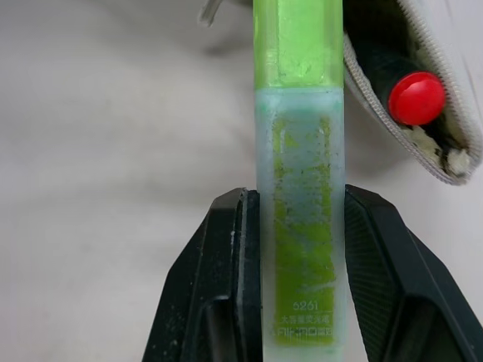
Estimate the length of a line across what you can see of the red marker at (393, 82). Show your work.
Real size ≈ 2.0 cm
Edge pixels: (377, 95), (417, 66)
Size in the image = √((417 - 377)² + (95 - 66)²) = 49 px
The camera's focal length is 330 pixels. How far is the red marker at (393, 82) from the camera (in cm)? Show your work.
Distance = focal length · real size / size in the image = 330 · 2.0 / 49 = 13.5 cm
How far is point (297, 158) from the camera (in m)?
0.088
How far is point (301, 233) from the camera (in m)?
0.087
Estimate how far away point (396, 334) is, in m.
0.062
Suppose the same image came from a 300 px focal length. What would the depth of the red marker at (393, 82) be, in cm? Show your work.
Distance = focal length · real size / size in the image = 300 · 2.0 / 49 = 12.2 cm
